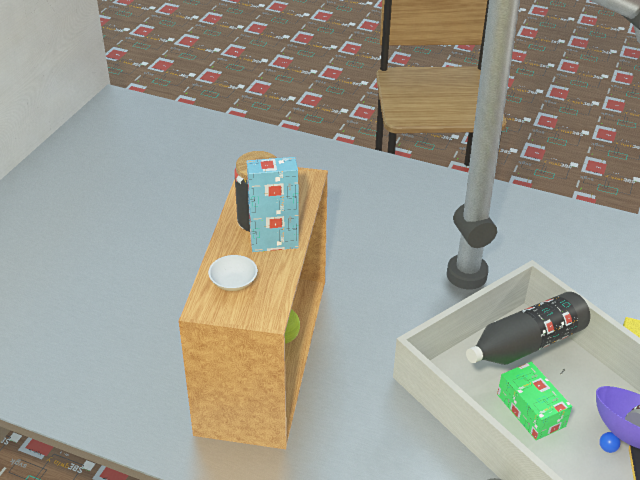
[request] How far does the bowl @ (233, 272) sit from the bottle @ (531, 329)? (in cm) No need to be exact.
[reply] 61 cm.
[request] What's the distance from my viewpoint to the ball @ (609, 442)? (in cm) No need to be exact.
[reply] 179 cm.
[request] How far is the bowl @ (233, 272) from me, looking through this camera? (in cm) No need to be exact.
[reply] 171 cm.
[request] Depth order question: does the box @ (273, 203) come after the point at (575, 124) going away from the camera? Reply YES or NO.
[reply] NO.
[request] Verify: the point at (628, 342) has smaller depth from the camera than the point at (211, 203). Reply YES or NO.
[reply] YES.
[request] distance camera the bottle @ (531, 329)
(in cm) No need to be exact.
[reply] 186 cm.
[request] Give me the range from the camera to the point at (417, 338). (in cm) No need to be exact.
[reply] 190 cm.
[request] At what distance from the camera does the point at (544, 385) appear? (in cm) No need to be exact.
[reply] 186 cm.
